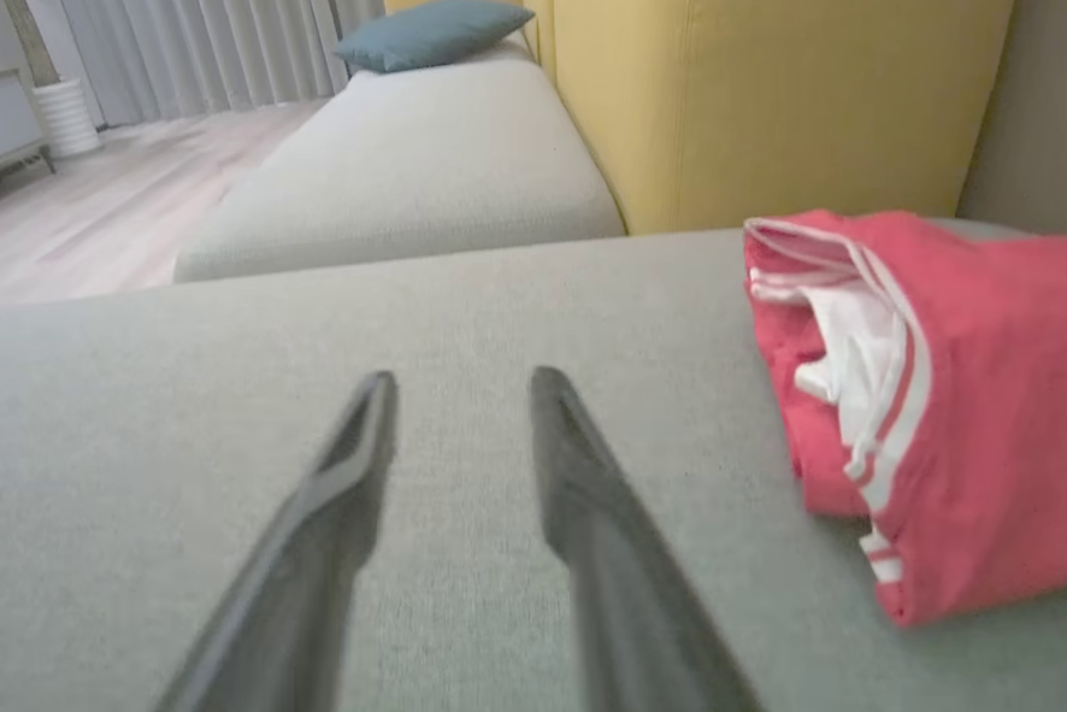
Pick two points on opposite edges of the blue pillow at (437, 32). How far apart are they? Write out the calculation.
Actual size ≈ 52.7 cm
Endpoints: (348, 62), (518, 6)
Size in the image = √((518 − 348)² + (62 − 6)²) = 179 px
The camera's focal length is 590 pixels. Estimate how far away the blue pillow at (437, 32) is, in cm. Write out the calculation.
Depth = focal length × actual size ÷ size in the image = 590 × 52.7 ÷ 179 = 173.7 cm
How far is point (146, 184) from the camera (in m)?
2.419
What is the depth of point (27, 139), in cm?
274.1
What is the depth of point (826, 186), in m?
0.561
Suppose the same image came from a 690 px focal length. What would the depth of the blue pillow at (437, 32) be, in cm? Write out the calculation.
Depth = focal length × actual size ÷ size in the image = 690 × 52.7 ÷ 179 = 203.1 cm
